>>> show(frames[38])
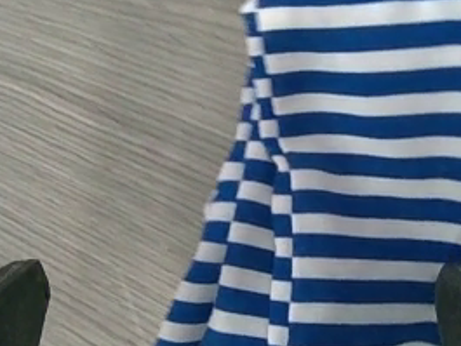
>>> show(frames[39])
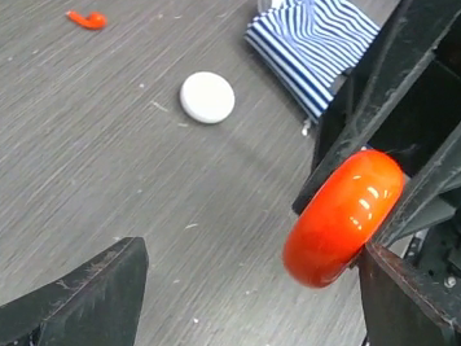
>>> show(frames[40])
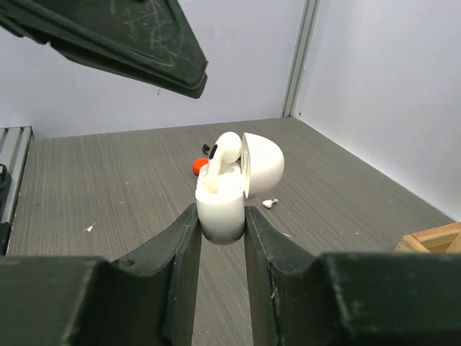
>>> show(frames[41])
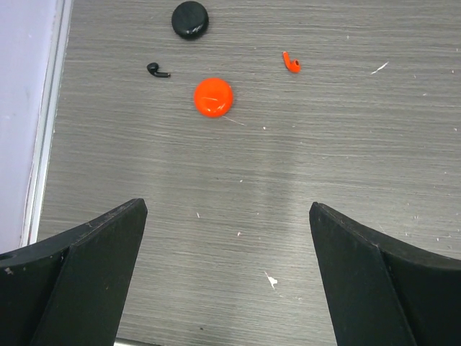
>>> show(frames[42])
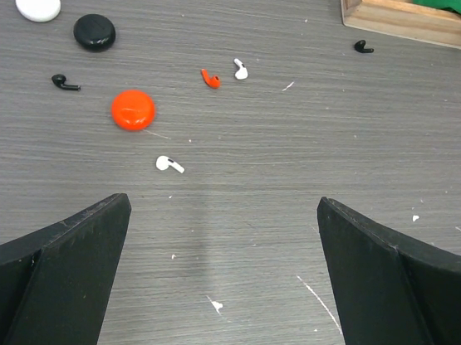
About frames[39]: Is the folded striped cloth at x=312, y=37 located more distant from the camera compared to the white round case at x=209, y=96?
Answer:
Yes
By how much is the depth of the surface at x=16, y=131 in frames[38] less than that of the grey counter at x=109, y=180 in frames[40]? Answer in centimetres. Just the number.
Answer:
29
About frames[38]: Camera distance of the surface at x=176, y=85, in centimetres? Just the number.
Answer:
19
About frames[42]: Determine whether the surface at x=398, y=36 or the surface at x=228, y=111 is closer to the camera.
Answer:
surface at x=228, y=111
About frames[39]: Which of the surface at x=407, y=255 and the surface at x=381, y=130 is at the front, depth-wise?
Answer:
surface at x=381, y=130
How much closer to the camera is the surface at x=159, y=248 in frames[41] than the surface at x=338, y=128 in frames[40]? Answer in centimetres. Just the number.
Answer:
40
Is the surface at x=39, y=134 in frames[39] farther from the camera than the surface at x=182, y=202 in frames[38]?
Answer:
Yes
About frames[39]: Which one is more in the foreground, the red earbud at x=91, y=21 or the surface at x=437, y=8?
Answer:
surface at x=437, y=8
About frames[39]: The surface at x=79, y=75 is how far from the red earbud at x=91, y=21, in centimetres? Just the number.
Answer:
6
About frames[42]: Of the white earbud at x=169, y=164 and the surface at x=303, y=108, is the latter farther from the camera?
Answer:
Yes
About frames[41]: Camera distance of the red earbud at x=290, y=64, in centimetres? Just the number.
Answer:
35
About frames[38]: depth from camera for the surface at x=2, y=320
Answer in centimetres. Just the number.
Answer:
13
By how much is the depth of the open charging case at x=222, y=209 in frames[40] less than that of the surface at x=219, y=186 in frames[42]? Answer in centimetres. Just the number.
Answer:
27
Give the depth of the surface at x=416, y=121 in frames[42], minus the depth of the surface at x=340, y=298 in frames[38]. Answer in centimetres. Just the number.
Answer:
33
